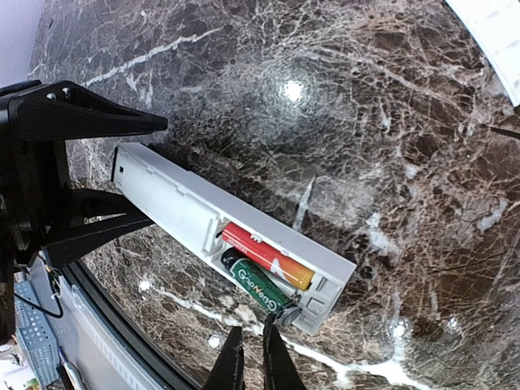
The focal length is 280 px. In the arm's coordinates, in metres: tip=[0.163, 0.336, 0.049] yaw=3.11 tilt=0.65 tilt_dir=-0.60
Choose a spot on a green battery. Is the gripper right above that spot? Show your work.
Green battery: pixel (246, 272)
Where the gripper would land: (298, 295)
Error right in the picture ≈ -0.014 m
Error up in the picture ≈ 0.019 m
Picture right, in the arm's axes = (cos(yaw), sin(yaw)) = (cos(3.11), sin(3.11)) = (-1.000, 0.032)
Picture up, in the arm's axes = (-sin(yaw), cos(yaw)) = (-0.032, -1.000)
Move = error right · picture right + error up · picture up = -0.014 · (-1.000, 0.032) + 0.019 · (-0.032, -1.000) = (0.013, -0.019) m
Goal = tip + move = (0.163, 0.336) + (0.013, -0.019) = (0.176, 0.317) m
Length of the move = √(0.013² + (-0.019)²) = 0.023 m
Lined up (within 0.02 m)? 0.023 ≥ 0.02, so no
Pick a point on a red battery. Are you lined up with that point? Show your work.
Red battery: pixel (262, 253)
Where the gripper would land: (298, 295)
Error right in the picture ≈ -0.007 m
Error up in the picture ≈ 0.027 m
Picture right, in the arm's axes = (cos(yaw), sin(yaw)) = (cos(3.11), sin(3.11)) = (-1.000, 0.032)
Picture up, in the arm's axes = (-sin(yaw), cos(yaw)) = (-0.032, -1.000)
Move = error right · picture right + error up · picture up = -0.007 · (-1.000, 0.032) + 0.027 · (-0.032, -1.000) = (0.006, -0.027) m
Goal = tip + move = (0.163, 0.336) + (0.006, -0.027) = (0.169, 0.309) m
Length of the move = √(0.006² + (-0.027)²) = 0.028 m
Lined up (within 0.02 m)? 0.028 ≥ 0.02, so no
